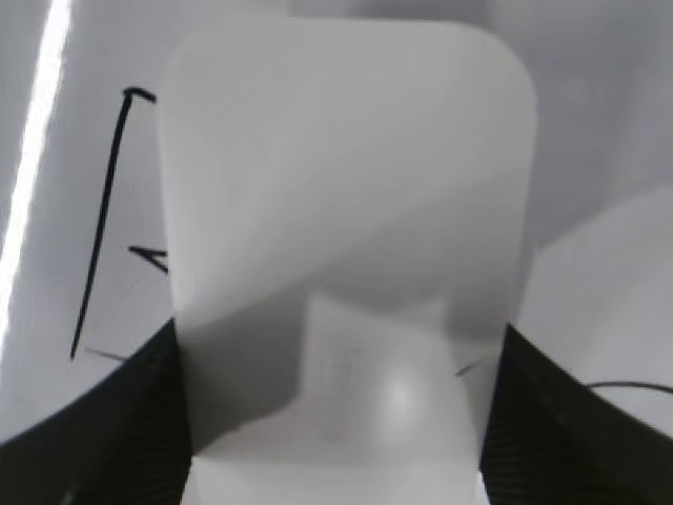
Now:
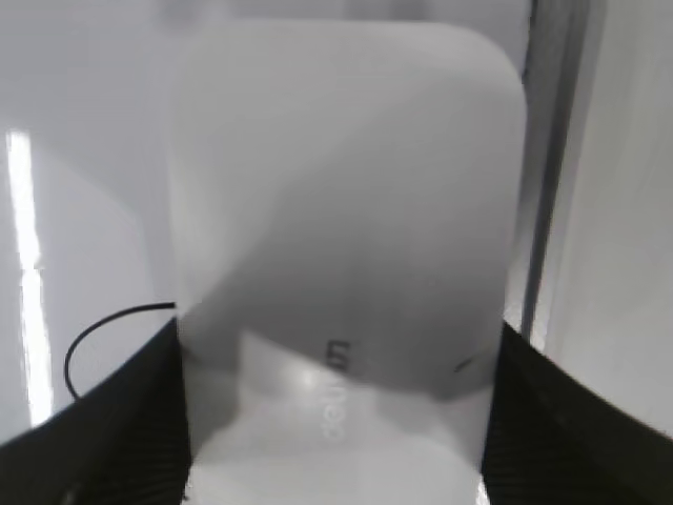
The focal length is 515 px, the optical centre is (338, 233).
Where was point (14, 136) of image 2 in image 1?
[667, 186]
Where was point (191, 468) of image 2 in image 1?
moved
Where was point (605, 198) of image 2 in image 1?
out of view
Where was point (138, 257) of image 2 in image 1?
out of view
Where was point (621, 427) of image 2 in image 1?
on the gripper
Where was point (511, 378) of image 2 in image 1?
on the gripper
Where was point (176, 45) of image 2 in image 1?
out of view
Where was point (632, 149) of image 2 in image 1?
out of view
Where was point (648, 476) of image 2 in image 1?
on the gripper
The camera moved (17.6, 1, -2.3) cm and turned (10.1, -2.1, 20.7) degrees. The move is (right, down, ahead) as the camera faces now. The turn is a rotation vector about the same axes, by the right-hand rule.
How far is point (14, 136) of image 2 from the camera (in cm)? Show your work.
Match in image 1: (667, 186)
Lens distortion: small
With the camera's turn undone = (667, 186) rotated by (-10.1, 2.1, -20.7) degrees = (665, 158)
Shift in x = 665 - 14 = 651 px
Pixels from centre = 665 - 338 = 327 px
Depth = (focal length × move right - pixels from centre × move ahead) / shift = (515 × 17.6 - 327 × (-2.3)) / 651 = (9064 - (-752.1)) / 651 = 9816.1 / 651 = 15.1 cm
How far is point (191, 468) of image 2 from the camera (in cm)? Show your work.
Match in image 1: it moved, so can't triangulate
Estimated depth ≈ 10.8 cm
